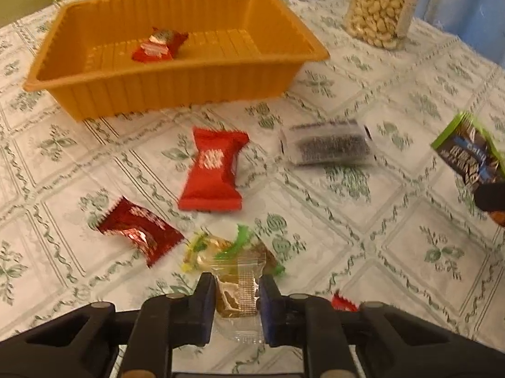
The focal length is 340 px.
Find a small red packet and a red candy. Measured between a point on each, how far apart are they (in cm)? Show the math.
Small red packet: pixel (210, 190), depth ≈ 24.1 cm
Red candy: pixel (161, 47), depth ≈ 34.1 cm
Gap in the image plane ≈ 17.1 cm
Depth gap = 34.1 - 24.1 = 10.0 cm
Distance = sqrt(gap in the image plane^2 + depth gap^2) = sqrt(17.1^2 + 10.0^2) = 19.8 cm
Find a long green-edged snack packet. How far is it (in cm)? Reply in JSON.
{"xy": [464, 144], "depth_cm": 19.3}
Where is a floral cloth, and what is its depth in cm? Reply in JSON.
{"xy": [16, 182], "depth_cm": 25.3}
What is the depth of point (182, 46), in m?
0.392
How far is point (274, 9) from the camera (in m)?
0.355
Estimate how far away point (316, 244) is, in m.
0.237
